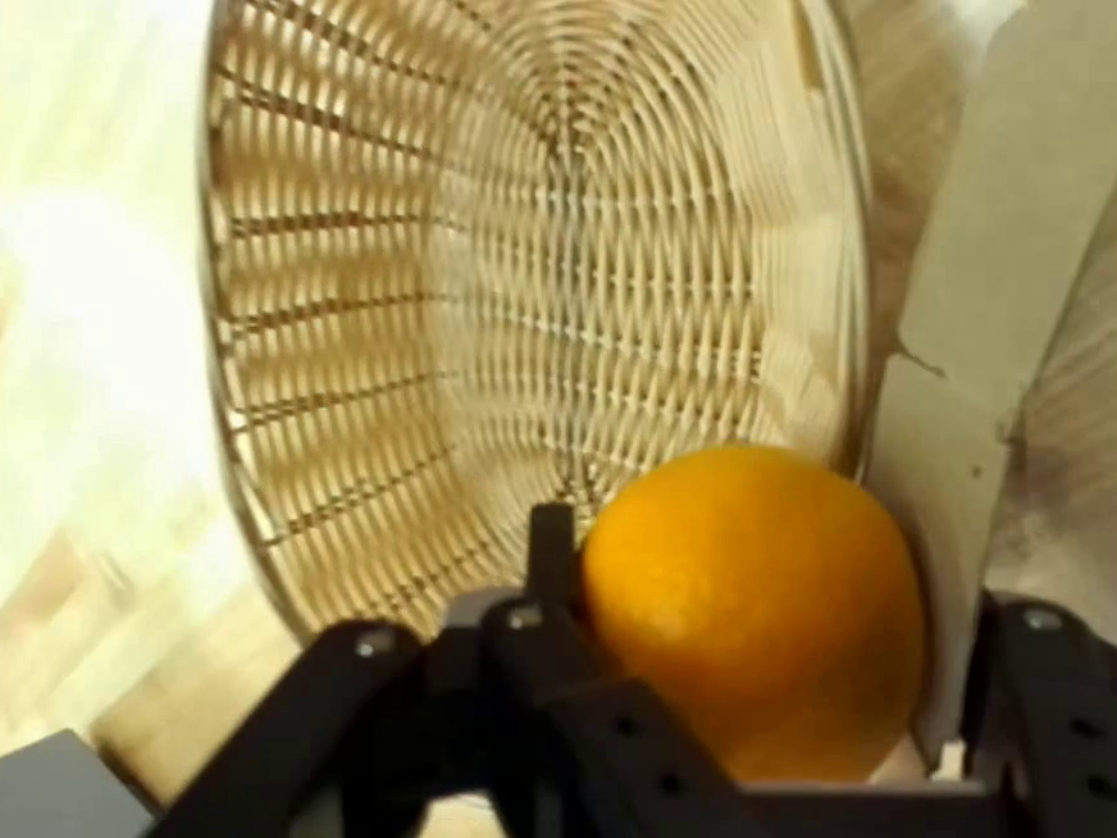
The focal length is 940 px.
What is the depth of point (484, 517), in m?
0.27
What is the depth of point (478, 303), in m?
0.26
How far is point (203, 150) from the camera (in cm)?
24.3
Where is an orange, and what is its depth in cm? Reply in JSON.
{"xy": [752, 587], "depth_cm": 12.2}
